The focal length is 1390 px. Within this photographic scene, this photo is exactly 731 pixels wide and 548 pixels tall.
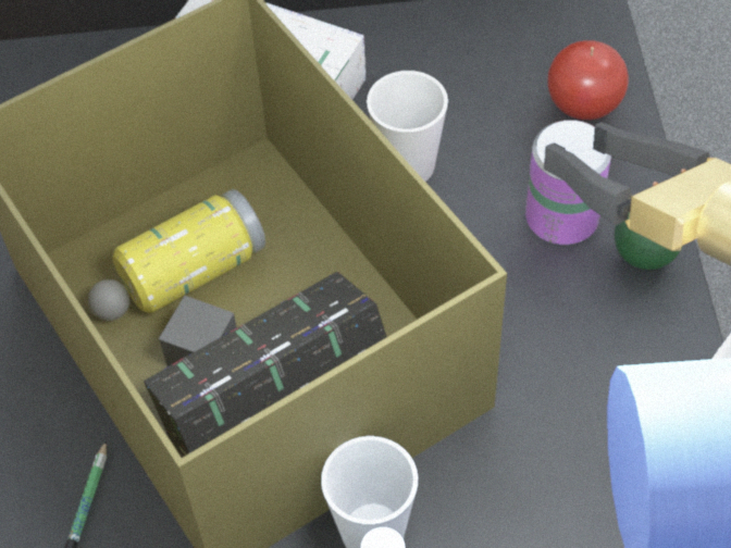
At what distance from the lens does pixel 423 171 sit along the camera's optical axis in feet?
4.659

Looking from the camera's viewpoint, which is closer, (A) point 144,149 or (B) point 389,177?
(B) point 389,177

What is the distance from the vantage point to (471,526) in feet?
4.018

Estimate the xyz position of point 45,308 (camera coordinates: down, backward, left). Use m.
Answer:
(0.033, -1.329, 0.307)

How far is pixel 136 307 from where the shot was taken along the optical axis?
4.467 ft

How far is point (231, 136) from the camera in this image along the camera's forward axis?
1.440m

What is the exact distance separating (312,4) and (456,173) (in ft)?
1.484

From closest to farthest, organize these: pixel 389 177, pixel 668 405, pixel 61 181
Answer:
pixel 668 405 < pixel 389 177 < pixel 61 181

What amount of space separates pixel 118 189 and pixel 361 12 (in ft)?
1.222

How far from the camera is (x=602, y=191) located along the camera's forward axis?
1.115m

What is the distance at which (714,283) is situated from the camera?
7.918 feet

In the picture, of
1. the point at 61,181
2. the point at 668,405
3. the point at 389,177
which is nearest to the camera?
the point at 668,405

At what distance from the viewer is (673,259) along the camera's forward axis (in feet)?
4.421

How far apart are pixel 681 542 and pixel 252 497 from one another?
1.613 feet

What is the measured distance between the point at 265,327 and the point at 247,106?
0.276 m

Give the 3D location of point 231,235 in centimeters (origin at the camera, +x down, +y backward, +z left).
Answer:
(-3.7, -133.1, 12.8)

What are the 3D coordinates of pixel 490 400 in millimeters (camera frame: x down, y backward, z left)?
(116, -1273, -114)

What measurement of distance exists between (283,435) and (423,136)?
1.309ft

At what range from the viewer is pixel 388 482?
1.200 meters

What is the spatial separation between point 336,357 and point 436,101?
304mm

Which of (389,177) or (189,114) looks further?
(189,114)

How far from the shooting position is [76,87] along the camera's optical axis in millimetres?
1260

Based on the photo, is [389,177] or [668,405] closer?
[668,405]
